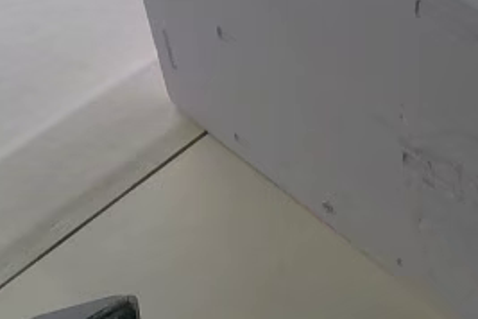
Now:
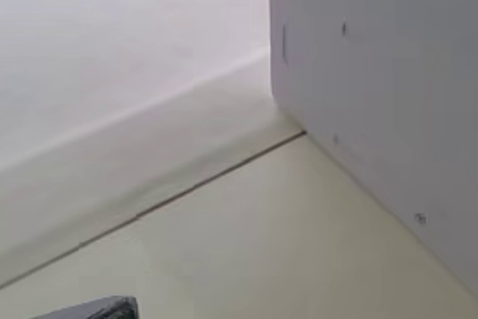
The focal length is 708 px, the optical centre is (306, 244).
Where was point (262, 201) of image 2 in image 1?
[174, 211]
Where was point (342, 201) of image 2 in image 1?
[254, 198]
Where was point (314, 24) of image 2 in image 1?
[192, 27]
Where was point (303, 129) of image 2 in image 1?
[204, 130]
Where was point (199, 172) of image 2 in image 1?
[108, 191]
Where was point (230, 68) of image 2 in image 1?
[125, 74]
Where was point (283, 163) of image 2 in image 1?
[191, 168]
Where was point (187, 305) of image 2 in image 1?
out of view
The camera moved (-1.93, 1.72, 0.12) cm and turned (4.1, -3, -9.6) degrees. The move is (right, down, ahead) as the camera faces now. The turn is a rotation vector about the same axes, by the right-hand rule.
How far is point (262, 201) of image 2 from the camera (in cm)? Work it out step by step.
In image 1: (174, 211)
Lens distortion: small
Without the rotation = (174, 211) rotated by (-4.1, 3, 9.6) degrees = (215, 243)
Disparity in x = 215 - 262 = -47 px
Pixels from centre = 215 - 306 = -91 px
Depth = (focal length · move right - pixels from centre · move ahead) / disparity = (708 · (-1.93) - (-91) · 0.12) / (-47) = (-1366.44 - (-10.92)) / (-47) = -1355.52 / (-47) = 28.8 cm
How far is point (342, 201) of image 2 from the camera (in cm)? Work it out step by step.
In image 1: (254, 198)
Lens distortion: small
Without the rotation = (254, 198) rotated by (-4.1, 3, 9.6) degrees = (295, 244)
Disparity in x = 295 - 342 = -47 px
Pixels from centre = 295 - 306 = -11 px
Depth = (focal length · move right - pixels from centre · move ahead) / disparity = (708 · (-1.93) - (-11) · 0.12) / (-47) = (-1366.44 - (-1.32)) / (-47) = -1365.12 / (-47) = 29.0 cm
